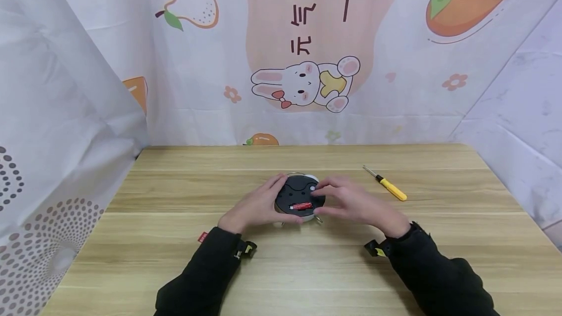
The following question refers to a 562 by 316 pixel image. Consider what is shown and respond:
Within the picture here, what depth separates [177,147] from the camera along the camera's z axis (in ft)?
2.382

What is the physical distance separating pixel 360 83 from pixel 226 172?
1.381 feet

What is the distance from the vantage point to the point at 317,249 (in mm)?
498

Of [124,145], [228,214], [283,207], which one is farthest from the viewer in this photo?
[124,145]

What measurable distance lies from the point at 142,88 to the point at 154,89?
70mm

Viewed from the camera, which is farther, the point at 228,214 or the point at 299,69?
the point at 299,69

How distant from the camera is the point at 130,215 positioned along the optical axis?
56.2cm

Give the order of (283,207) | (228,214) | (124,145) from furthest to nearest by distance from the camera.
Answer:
(124,145) > (283,207) > (228,214)

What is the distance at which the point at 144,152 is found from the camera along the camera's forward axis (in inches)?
28.03

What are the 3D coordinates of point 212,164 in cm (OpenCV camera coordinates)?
(-19.4, 2.1, 65.6)

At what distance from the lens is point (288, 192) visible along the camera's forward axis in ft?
1.775

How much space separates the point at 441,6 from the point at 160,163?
0.766 m

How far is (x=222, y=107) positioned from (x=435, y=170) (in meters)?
0.612

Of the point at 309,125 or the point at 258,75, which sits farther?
the point at 309,125

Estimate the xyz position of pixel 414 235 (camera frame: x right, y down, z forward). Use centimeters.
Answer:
(21.0, 13.5, 36.9)

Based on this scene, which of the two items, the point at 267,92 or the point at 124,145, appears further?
the point at 124,145

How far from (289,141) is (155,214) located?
0.418 metres

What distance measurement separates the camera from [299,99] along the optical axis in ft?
1.917

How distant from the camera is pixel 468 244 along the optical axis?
491mm

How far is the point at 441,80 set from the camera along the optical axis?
1.750 feet

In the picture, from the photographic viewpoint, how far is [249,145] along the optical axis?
72.0 cm

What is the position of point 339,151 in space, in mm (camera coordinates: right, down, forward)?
(177, -23, 694)

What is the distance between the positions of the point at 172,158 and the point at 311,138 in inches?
16.49
